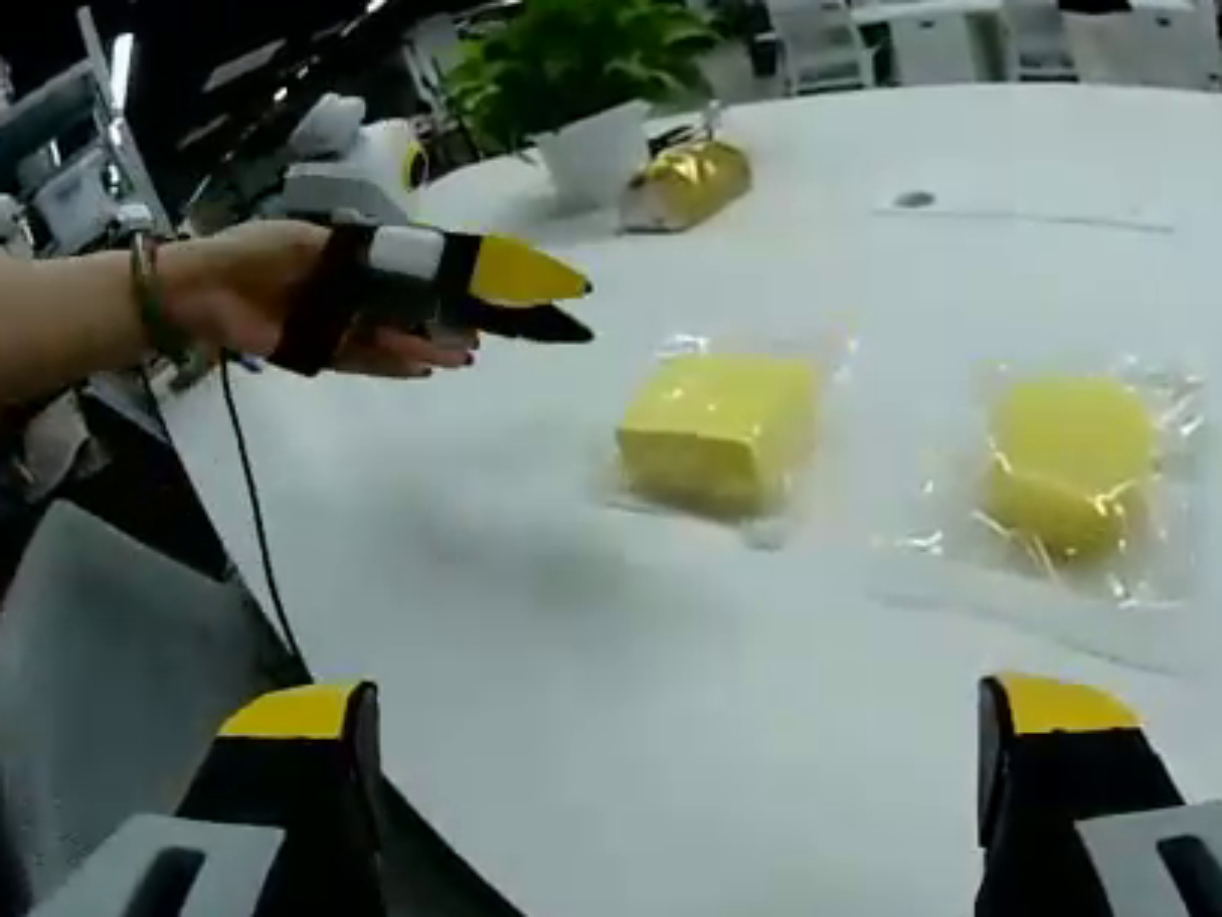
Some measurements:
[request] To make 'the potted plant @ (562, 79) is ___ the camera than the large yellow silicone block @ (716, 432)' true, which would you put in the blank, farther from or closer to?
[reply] farther from
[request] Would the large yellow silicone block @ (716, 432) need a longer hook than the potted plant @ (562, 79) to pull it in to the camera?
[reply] no
